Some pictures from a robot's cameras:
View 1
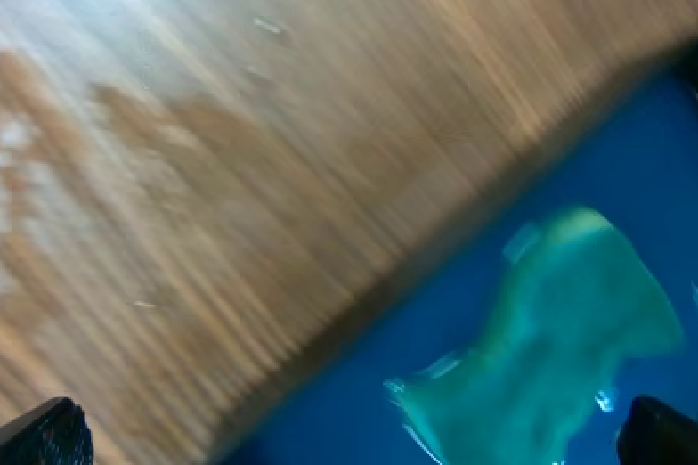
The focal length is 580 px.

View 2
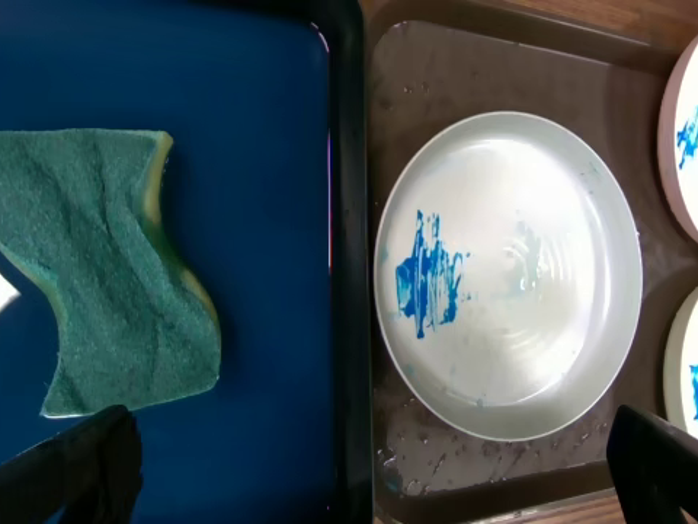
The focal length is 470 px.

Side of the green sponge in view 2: left.
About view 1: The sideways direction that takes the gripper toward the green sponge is right.
